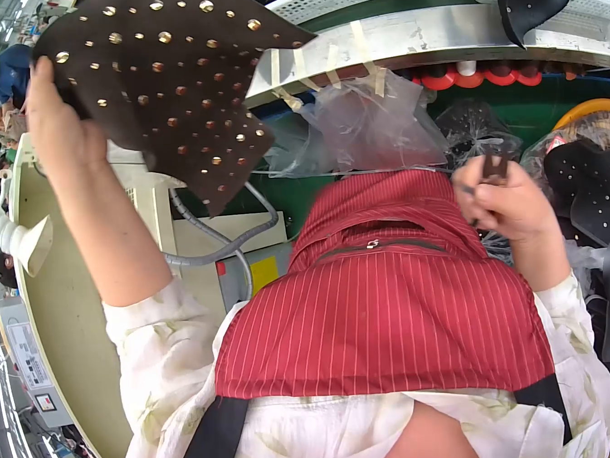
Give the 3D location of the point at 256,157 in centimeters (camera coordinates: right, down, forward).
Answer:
(-7.1, -10.2, 39.0)

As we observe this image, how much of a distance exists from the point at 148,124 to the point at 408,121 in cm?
41.4

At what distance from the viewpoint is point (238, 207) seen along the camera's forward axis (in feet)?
4.37

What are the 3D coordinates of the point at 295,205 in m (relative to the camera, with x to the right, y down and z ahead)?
(-0.041, -0.102, 1.212)

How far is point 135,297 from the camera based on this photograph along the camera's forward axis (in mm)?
230

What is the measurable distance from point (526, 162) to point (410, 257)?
15.57 inches

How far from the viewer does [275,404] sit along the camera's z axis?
16.4cm

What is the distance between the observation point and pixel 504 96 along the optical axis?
0.68 m

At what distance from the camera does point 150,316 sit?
0.24m

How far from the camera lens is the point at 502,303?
16.7 centimetres

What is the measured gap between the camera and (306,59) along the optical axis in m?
0.40

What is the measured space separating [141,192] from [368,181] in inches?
19.97

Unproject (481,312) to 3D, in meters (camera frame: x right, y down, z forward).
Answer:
(0.129, 0.063, 0.169)

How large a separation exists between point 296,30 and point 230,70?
9.7 cm

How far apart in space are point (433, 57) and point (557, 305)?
376mm

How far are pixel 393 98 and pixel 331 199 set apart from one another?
0.28m

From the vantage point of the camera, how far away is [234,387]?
172mm

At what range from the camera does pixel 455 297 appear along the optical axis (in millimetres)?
185

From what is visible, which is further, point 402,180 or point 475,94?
point 475,94
